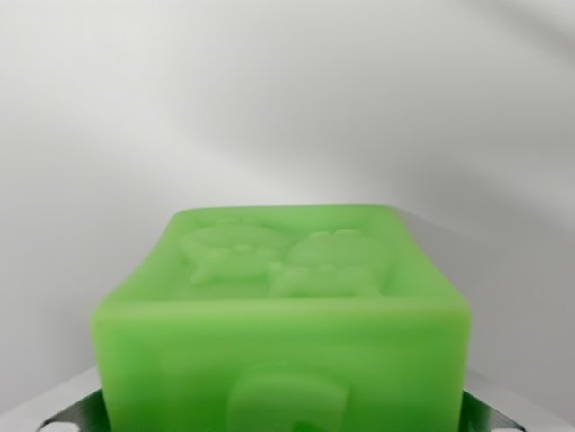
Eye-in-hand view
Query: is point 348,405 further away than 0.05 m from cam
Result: yes
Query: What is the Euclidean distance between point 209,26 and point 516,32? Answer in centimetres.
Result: It's about 6.6 cm.
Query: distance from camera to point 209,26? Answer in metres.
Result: Close to 0.099 m.
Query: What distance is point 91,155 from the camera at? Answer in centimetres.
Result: 10.7 cm.
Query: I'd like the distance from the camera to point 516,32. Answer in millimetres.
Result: It's 99 mm away.
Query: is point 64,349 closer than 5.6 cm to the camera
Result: no
